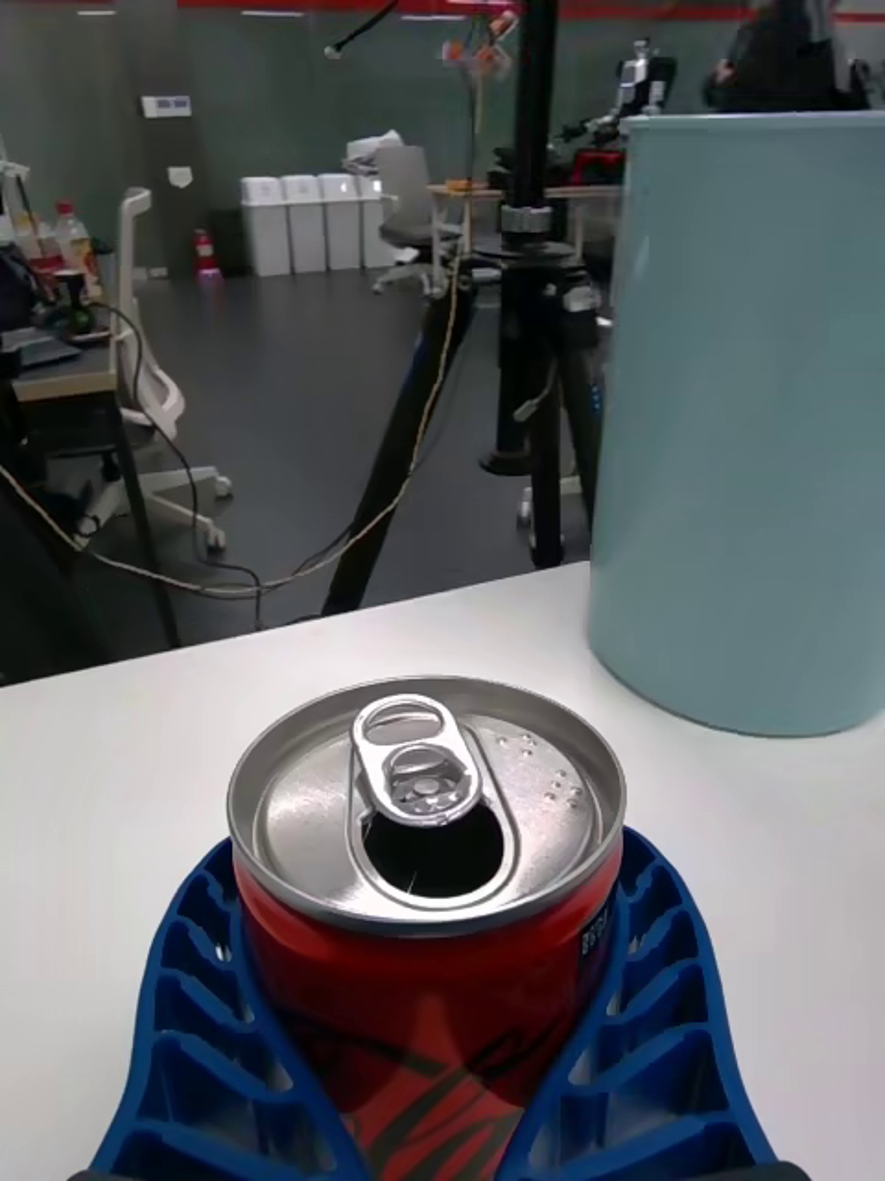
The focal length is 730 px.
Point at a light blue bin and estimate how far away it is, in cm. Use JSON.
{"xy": [738, 536], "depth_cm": 26.0}
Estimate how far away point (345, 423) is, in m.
2.967
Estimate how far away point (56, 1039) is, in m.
0.204
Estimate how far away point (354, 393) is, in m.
3.267
